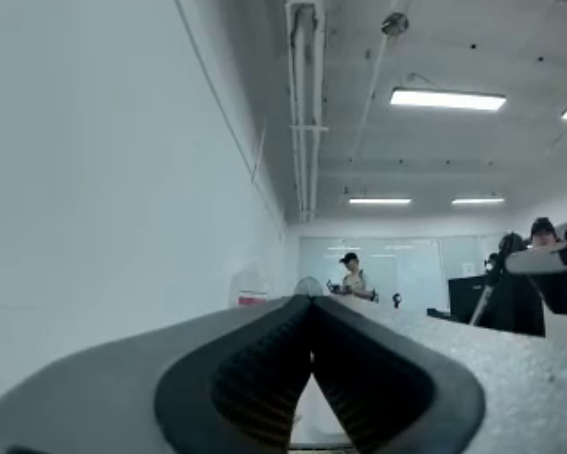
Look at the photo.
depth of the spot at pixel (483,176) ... 17.0 feet.
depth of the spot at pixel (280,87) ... 9.9 feet.
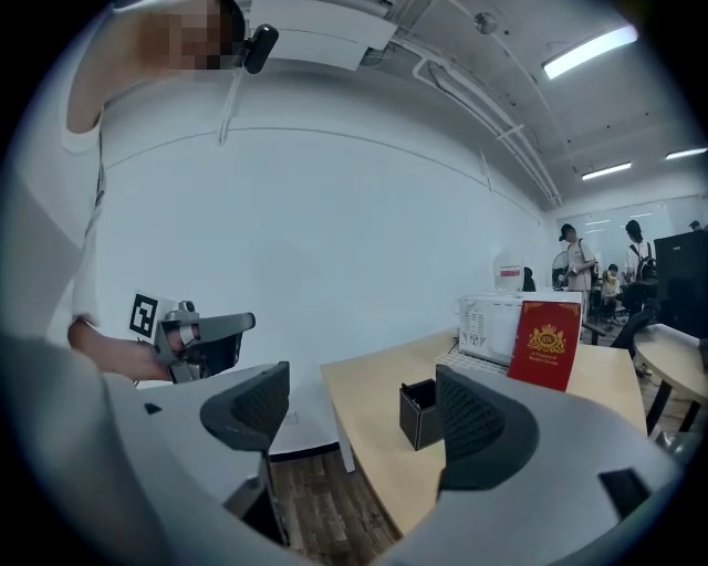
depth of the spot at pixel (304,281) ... 2.8 feet.
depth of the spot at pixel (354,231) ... 3.1 feet.
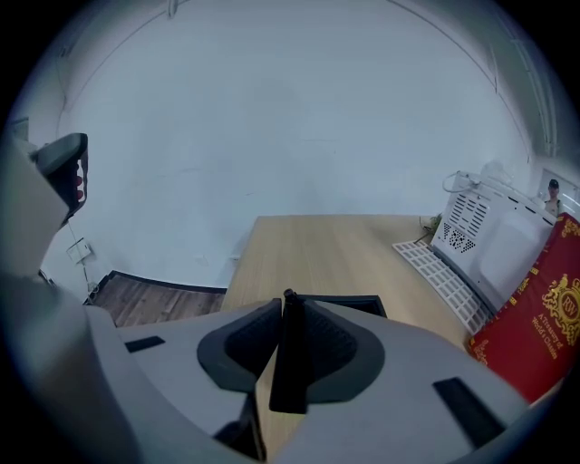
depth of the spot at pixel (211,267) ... 3.1 feet.
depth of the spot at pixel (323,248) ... 1.2 feet.
